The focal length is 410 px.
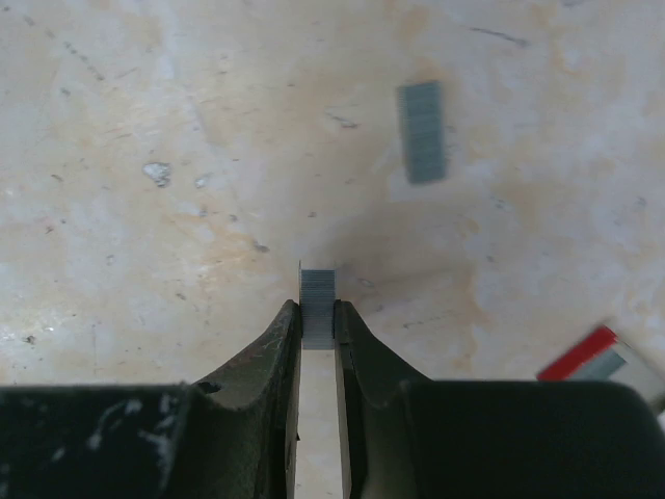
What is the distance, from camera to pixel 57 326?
0.160m

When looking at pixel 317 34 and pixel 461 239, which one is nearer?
pixel 317 34

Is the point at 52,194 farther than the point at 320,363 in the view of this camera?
No

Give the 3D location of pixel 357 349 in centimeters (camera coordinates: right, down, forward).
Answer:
(0.6, 2.3, 9.5)

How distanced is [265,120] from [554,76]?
0.097 metres

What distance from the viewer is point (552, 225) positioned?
6.11 inches

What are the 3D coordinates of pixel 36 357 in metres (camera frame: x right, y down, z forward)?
(-0.121, 0.043, 0.165)

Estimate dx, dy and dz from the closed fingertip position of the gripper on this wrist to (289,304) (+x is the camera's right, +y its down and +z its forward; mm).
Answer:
(-11, -3, -12)

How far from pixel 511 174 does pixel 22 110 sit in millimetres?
166

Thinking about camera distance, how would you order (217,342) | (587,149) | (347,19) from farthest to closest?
(217,342) → (587,149) → (347,19)

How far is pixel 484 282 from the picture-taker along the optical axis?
16.3 cm

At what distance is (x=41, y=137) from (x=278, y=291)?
0.314 ft

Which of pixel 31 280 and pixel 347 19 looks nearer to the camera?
pixel 347 19

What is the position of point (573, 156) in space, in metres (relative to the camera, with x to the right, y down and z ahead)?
(0.087, -0.035, 0.145)

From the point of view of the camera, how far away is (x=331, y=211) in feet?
0.486

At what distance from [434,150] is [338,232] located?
44mm

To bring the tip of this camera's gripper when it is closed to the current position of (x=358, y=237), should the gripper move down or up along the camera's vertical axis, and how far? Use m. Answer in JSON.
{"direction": "up", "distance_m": 0.026}

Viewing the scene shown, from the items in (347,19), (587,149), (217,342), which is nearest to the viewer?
(347,19)

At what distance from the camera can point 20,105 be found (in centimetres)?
12.8

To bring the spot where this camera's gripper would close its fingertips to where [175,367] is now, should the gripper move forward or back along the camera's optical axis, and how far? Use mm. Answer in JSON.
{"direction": "forward", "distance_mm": 22}

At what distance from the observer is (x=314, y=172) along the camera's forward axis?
5.59 inches

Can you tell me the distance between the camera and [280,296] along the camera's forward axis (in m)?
0.161

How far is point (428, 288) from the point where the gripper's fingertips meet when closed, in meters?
0.045

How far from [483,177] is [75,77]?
13.9cm

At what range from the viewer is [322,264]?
15.6 centimetres

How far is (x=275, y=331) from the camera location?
0.108 m

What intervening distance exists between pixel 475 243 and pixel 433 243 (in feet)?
0.054
